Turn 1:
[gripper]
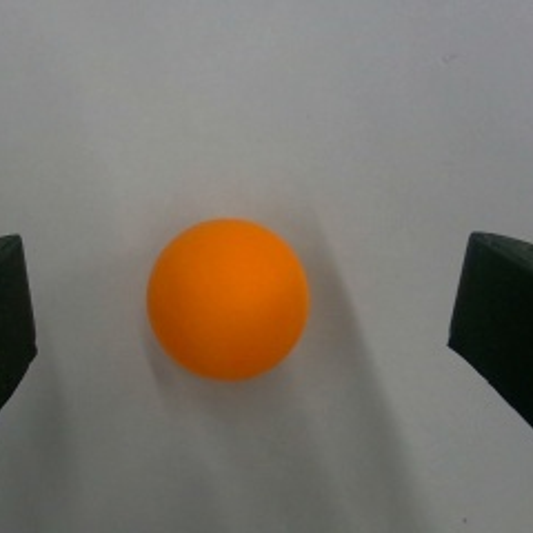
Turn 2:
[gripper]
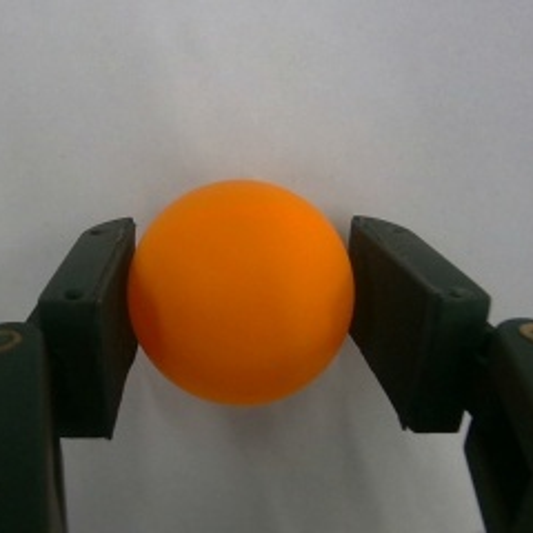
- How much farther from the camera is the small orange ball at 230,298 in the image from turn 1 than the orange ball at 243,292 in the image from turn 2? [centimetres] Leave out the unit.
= 3.4
